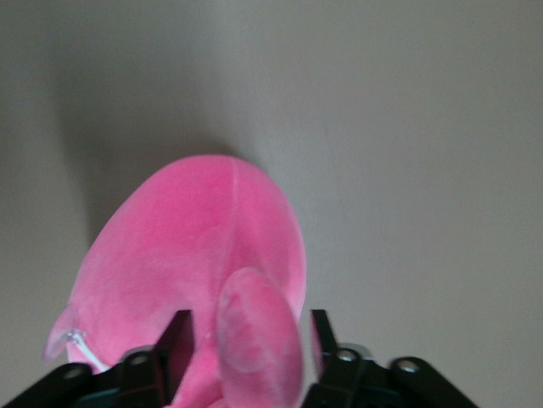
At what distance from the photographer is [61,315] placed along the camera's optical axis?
184 mm

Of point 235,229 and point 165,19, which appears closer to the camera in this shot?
point 235,229

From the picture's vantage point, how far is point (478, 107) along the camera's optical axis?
0.301 meters

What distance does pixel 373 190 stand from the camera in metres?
0.296

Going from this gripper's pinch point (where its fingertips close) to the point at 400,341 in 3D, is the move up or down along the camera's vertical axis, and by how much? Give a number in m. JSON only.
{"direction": "down", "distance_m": 0.074}

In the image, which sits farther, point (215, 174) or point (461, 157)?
point (461, 157)

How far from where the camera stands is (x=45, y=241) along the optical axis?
0.260 meters

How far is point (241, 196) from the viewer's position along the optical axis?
0.183m

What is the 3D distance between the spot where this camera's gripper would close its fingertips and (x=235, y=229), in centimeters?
4.9

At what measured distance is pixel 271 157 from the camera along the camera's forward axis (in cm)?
27.8

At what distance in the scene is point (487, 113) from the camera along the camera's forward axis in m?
0.303

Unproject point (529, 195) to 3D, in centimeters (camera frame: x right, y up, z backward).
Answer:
(25.3, 0.9, -32.1)

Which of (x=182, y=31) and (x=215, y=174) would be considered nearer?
(x=215, y=174)

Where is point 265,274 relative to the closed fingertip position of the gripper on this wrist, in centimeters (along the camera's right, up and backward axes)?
(0.7, 2.3, -1.1)

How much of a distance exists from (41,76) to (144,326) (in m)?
0.207

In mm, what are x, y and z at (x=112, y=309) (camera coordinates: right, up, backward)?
(-81, -52, -164)

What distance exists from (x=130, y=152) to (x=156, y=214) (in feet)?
0.351

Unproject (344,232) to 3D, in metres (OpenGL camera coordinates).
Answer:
(0.064, -0.024, -0.297)

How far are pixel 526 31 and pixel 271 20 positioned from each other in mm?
236

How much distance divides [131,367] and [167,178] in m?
0.114

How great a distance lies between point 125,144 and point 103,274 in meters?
0.125

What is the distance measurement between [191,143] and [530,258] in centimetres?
35.1

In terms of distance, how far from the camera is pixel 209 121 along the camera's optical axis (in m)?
0.267

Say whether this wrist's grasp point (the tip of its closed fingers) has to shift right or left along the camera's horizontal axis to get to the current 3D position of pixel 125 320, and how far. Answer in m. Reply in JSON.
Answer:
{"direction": "left", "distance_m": 0.064}

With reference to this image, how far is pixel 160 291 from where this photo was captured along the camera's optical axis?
0.167 meters

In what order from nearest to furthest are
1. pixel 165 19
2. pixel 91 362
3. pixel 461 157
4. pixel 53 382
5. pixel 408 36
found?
pixel 53 382 < pixel 91 362 < pixel 165 19 < pixel 408 36 < pixel 461 157

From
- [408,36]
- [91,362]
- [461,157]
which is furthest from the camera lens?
[461,157]
